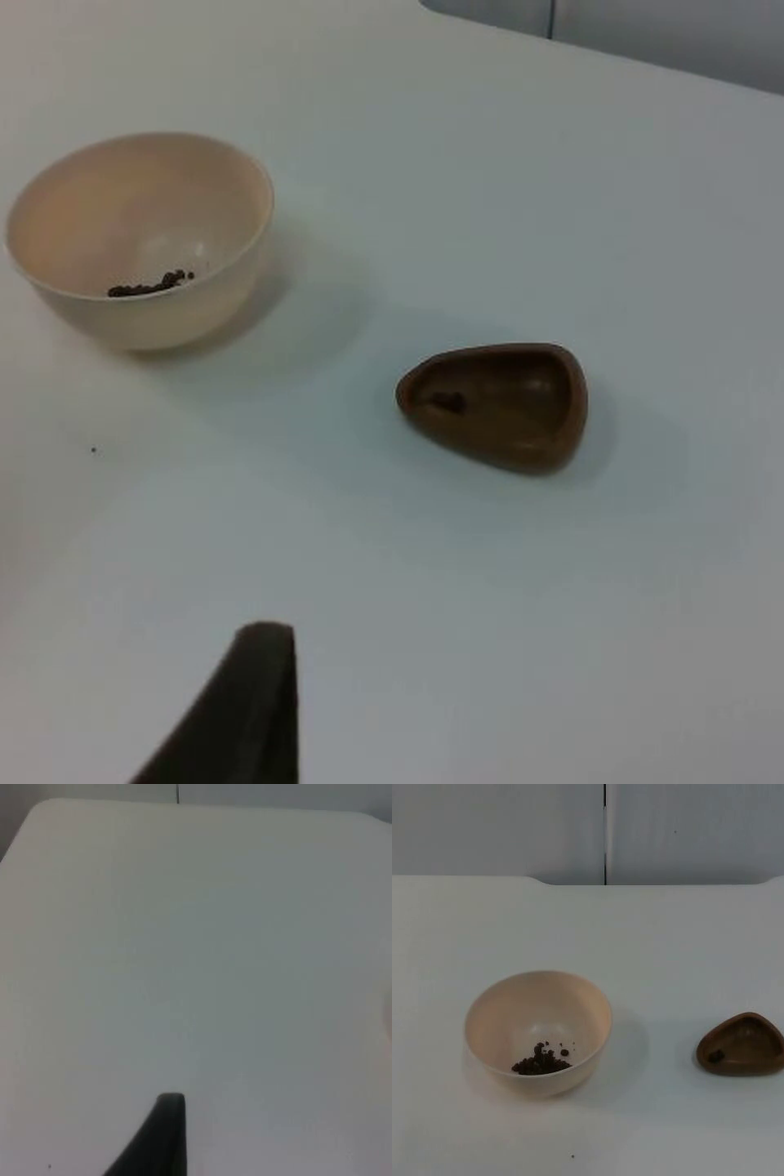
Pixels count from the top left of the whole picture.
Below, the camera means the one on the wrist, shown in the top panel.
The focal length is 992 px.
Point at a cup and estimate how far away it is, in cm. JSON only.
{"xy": [495, 403], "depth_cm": 51.4}
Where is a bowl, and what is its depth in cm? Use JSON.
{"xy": [141, 240], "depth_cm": 61.1}
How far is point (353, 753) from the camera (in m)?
0.403
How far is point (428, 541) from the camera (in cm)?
46.9
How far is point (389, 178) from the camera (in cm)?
66.4
